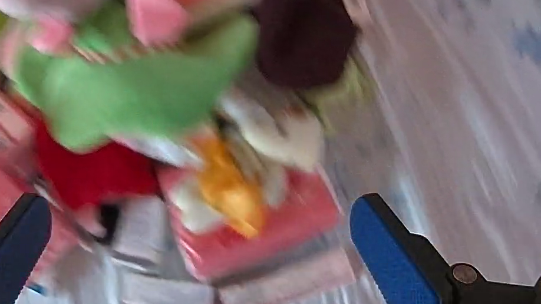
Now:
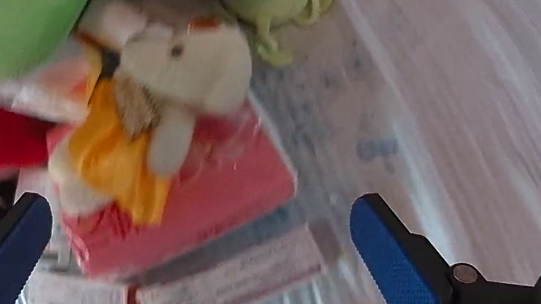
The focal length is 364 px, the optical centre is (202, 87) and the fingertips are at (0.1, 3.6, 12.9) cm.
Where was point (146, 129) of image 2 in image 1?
[258, 178]
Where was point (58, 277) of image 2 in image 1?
[152, 279]
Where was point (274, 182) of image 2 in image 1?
[326, 216]
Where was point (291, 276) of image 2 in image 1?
[330, 280]
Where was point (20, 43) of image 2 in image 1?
[182, 114]
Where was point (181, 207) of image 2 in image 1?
[272, 230]
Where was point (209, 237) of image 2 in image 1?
[280, 252]
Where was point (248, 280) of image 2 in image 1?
[302, 281]
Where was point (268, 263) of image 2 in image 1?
[315, 271]
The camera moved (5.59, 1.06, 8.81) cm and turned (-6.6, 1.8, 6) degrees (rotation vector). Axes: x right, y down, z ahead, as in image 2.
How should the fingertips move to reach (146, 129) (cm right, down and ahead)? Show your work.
In image 1: (258, 178)
Lens distortion: small
Corrected for the turn = (258, 178) rotated by (6.6, -1.8, -6) degrees = (252, 129)
Disparity in x = 252 - 146 = 106 px
Pixels from centre = 252 - 202 = 50 px
Depth = (focal length · move right - pixels from centre · move ahead) / disparity = (364 · 5.59 - 50 · 8.81) / 106 = (2034.76 - 440.5) / 106 = 1594.26 / 106 = 15.0 cm
Right of the camera = (x - centre x) · depth / focal length = (146 - 202) · 15.0 / 364 = -2.3 cm
Down from the camera = (y - centre y) · depth / focal length = (129 - 87) · 15.0 / 364 = 1.7 cm
From the fingertips = (right, down, depth) - fingertips = (-2.3, 1.7, 15.0) - (0.1, 3.6, 12.9) = (-2.4, -1.9, 2.1) cm
Is that point where the fingertips would close? no
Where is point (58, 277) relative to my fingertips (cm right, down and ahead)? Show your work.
In image 1: (152, 279)
Lens distortion: too large to triangulate
Depth by eye ≈ 18.8 cm
Right of the camera ≈ -8.8 cm
Down from the camera ≈ 11.6 cm
From the fingertips = (right, down, depth) - fingertips = (-8.8, 11.6, 18.8) - (0.1, 3.6, 12.9) = (-8.9, 8.0, 5.9) cm
Is that point where the fingertips would close? no
